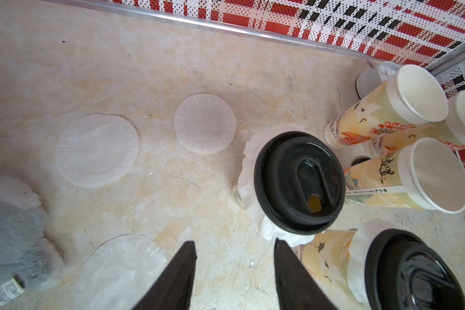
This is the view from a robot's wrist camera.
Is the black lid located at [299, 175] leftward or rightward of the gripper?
right
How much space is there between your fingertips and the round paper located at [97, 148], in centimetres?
30.2 centimetres
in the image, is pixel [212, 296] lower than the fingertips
yes
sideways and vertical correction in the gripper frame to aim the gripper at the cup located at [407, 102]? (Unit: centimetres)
right: 23.6 centimetres / up: 3.1 centimetres
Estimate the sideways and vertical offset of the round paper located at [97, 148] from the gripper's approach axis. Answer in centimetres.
left: 22.3 centimetres / down: 4.3 centimetres
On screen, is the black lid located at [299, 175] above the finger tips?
yes
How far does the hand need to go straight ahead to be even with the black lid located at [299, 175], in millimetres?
67 millimetres
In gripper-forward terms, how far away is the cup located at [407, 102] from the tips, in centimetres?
18.1 centimetres
